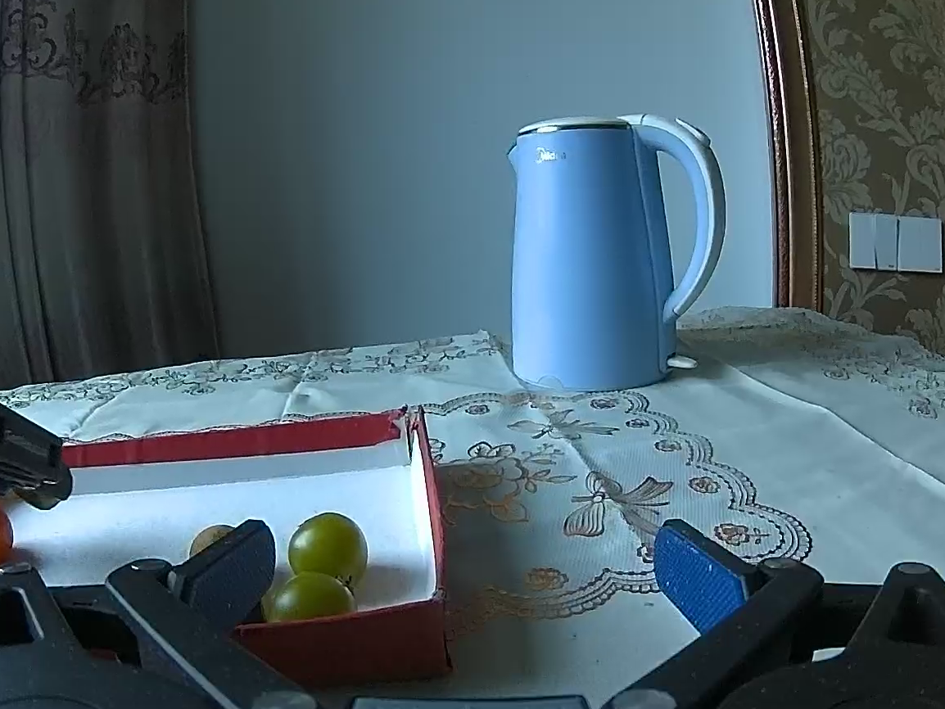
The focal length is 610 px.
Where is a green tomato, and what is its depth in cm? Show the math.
Position in the image: (327, 542)
Edge pixels: (292, 536), (367, 557)
Apparent size = √((367 − 292)² + (557 − 536)²) = 78 px
True size ≈ 3.3 cm
Depth = focal length × true size ÷ apparent size = 610 × 3.3 ÷ 78 = 25.8 cm
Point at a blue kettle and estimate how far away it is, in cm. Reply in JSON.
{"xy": [595, 294], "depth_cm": 48.5}
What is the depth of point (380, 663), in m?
0.190
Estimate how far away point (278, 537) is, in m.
0.292
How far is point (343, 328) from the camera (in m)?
1.292
